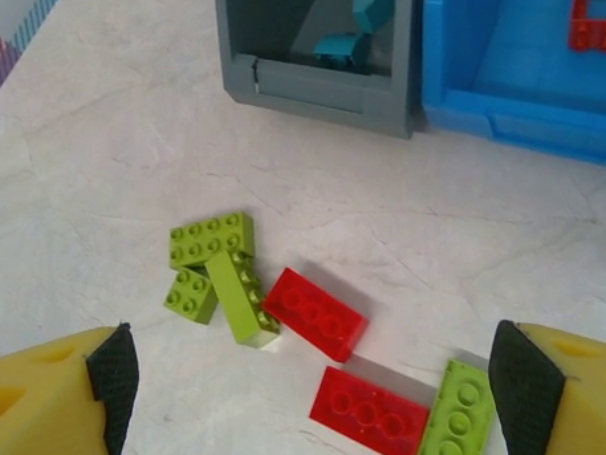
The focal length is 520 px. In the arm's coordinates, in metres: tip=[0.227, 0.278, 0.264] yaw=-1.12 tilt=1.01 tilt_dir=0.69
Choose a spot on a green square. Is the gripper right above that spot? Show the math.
Green square: at (464, 406)
Spot straight below the gripper: (462, 412)
Error right in the image ≈ 0.001 m
Error up in the image ≈ 0.003 m
Image right, in the arm's axes = (cos(yaw), sin(yaw)) = (cos(-1.12), sin(-1.12)) = (0.436, -0.900)
Image up, in the arm's axes = (-sin(yaw), cos(yaw)) = (0.900, 0.436)
Move = error right · image right + error up · image up = 0.001 · (0.436, -0.900) + 0.003 · (0.900, 0.436) = (0.003, 0.000) m
Target = tip + move = (0.227, 0.278) + (0.003, 0.000) = (0.230, 0.278) m
Length of the move = √(0.003² + 0.000²) = 0.003 m
Lined up (within 0.02 m)? 0.003 < 0.02, so yes
